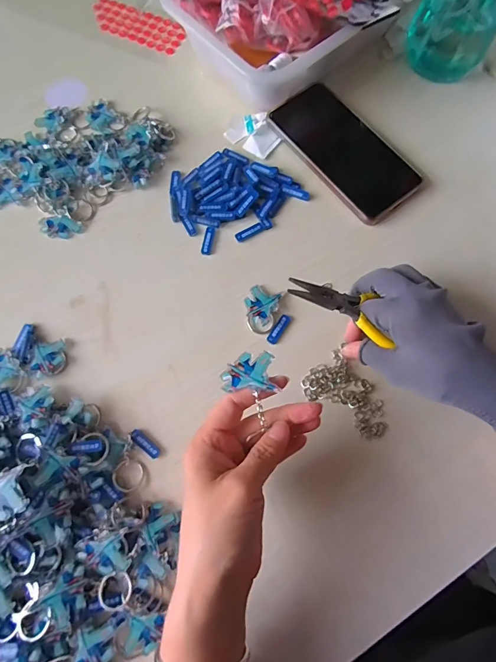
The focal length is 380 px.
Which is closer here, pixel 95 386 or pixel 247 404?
pixel 247 404

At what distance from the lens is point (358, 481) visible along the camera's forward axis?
308 millimetres

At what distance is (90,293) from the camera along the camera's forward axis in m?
0.360

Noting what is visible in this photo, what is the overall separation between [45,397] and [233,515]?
20.0cm

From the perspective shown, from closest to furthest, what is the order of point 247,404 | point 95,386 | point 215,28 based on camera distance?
point 247,404 < point 95,386 < point 215,28

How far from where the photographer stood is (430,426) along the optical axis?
1.045ft

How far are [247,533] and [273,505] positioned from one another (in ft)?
0.288

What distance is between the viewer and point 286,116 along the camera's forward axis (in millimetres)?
402

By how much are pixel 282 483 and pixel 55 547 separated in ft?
0.576

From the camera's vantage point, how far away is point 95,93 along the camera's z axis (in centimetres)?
43.7

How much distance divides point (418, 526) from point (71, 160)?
0.460 meters

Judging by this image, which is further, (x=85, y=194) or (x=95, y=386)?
(x=85, y=194)

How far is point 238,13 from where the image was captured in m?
0.357

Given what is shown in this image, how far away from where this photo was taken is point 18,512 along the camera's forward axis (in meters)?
0.269

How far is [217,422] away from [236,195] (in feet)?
0.757

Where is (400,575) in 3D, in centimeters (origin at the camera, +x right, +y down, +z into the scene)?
(11.5, 18.6, 28.7)

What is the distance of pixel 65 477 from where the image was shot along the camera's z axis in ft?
0.941

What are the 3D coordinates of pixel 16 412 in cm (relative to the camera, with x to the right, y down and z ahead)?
(-19.1, 6.7, 31.2)

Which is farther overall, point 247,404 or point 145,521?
point 145,521

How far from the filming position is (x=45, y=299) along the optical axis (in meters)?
0.356

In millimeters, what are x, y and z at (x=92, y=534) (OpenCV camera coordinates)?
(-116, 152, 282)

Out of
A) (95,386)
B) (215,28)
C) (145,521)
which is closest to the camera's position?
(145,521)

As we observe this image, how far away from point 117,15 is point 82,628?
0.629 metres
